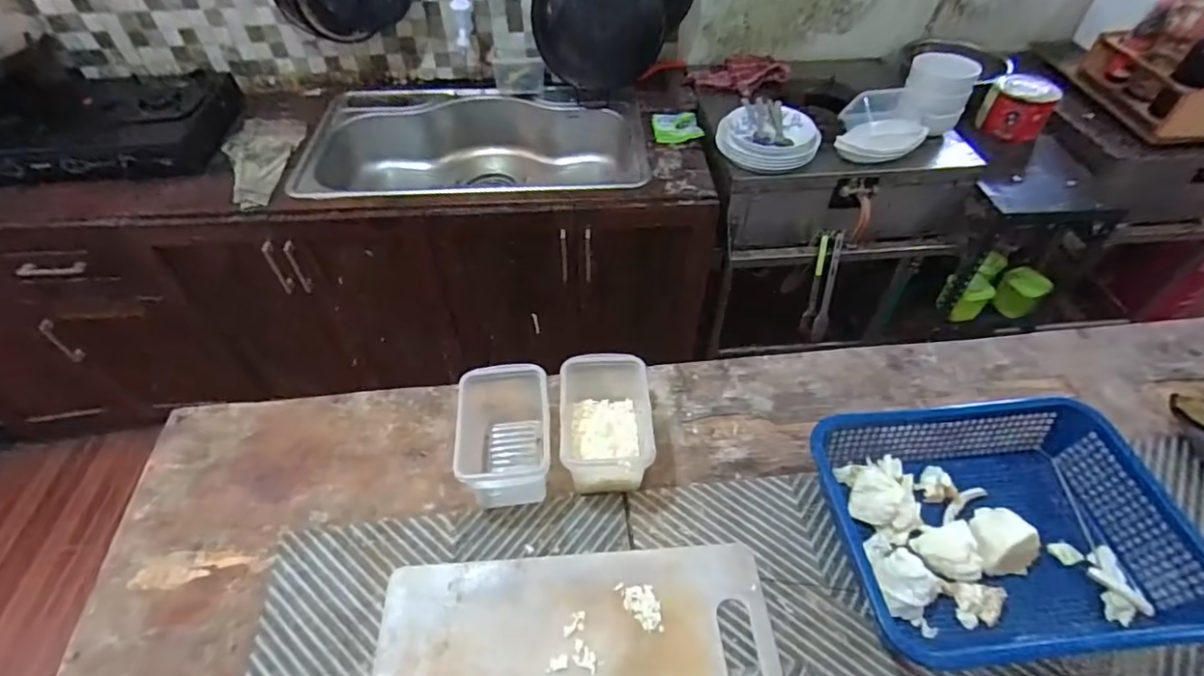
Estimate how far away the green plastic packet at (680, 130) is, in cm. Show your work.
Endpoints: (652, 135), (704, 132)
Physical size ≈ 13.0 cm
Apparent size = √((704 - 652)² + (135 - 132)²) = 52 px
Focal length ≈ 570 px
Depth = focal length × physical size / apparent size = 570 × 13.0 / 52 = 142.5 cm
